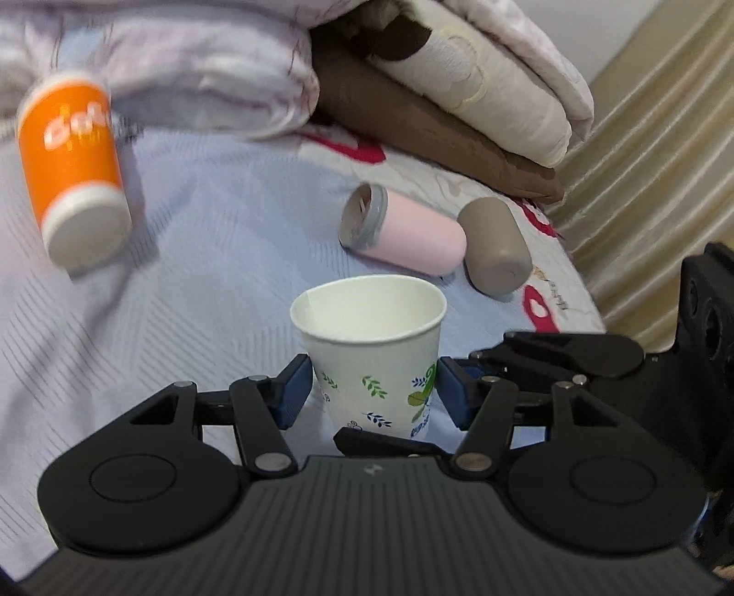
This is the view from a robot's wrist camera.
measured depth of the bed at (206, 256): 22.0 cm
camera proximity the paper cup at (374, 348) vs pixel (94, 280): the paper cup at (374, 348)
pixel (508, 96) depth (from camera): 48.9 cm
